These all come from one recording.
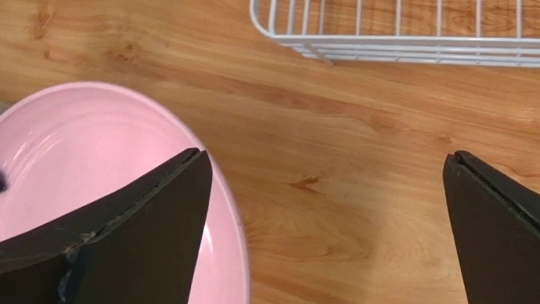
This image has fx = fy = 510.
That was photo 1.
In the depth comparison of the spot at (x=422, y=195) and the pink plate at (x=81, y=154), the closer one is the pink plate at (x=81, y=154).
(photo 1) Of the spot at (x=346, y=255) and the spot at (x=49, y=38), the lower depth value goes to the spot at (x=346, y=255).
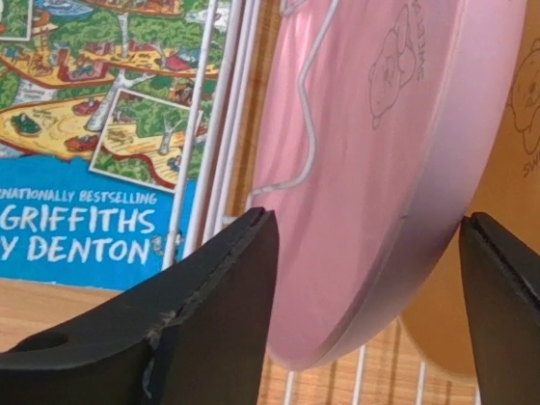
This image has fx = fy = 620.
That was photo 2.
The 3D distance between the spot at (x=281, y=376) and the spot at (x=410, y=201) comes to 202 millimeters.
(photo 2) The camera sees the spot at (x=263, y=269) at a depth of 137 millimeters.
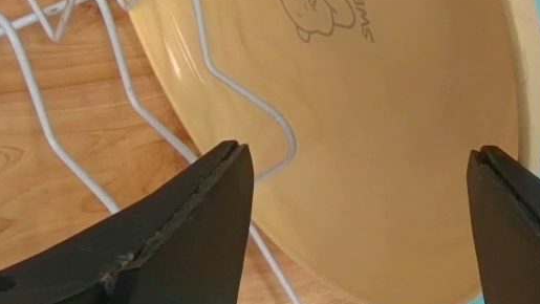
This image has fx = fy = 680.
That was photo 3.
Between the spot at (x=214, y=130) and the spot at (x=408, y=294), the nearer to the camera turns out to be the spot at (x=408, y=294).
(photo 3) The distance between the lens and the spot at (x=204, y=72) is 258 millimeters.
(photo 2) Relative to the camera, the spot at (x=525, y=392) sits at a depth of 82 millimeters.
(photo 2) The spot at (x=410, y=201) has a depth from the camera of 122 millimeters.
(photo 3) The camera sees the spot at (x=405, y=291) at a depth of 200 millimeters.
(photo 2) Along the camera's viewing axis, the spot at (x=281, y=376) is 305 millimeters out.
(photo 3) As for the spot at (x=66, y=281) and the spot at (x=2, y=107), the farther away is the spot at (x=2, y=107).
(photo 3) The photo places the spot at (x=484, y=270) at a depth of 128 millimeters.
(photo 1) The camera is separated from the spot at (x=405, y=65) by 387 millimeters.
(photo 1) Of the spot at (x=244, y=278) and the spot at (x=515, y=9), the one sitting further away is the spot at (x=515, y=9).
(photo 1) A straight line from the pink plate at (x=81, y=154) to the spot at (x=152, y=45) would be 172 millimeters long.
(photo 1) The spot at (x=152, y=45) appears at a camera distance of 440 millimeters.
